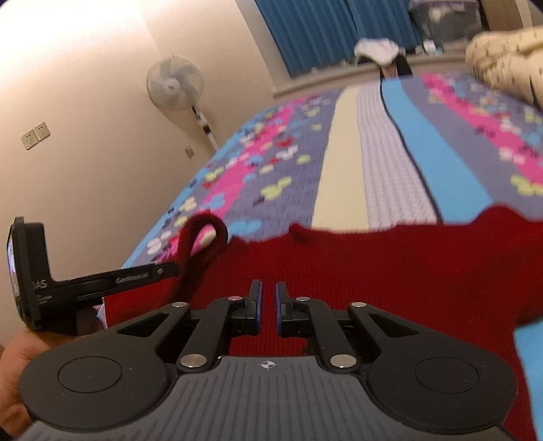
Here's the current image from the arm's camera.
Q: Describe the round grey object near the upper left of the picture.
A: It is a round, grey, disc-shaped object that looks like a small fan.
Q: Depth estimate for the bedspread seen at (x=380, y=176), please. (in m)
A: 0.438
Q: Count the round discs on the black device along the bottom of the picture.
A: Two
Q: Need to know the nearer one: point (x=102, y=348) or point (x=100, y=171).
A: point (x=102, y=348)
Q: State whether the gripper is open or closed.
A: Nearly closed
